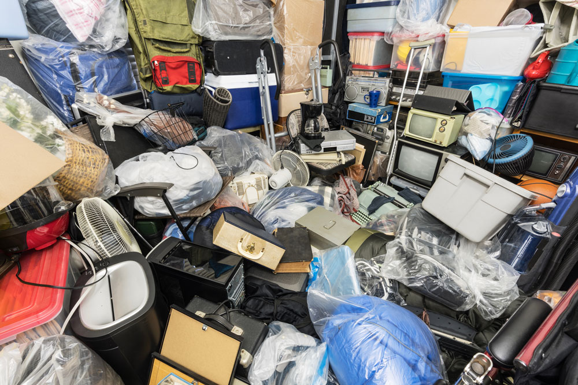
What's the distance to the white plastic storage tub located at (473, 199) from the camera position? ~1.484 m.
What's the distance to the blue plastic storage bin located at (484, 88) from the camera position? ~1.984 m.
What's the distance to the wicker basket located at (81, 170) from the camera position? ~1.299 m.
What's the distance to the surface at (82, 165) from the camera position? ~1.306 m.
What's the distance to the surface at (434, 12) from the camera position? ~2.158 m.
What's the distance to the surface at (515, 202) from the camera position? ~1.340 m.
